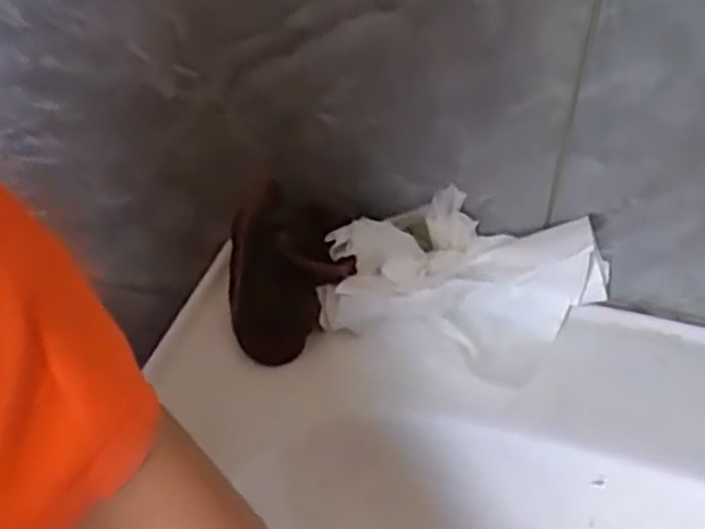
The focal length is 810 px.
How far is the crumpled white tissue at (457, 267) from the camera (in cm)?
49.3
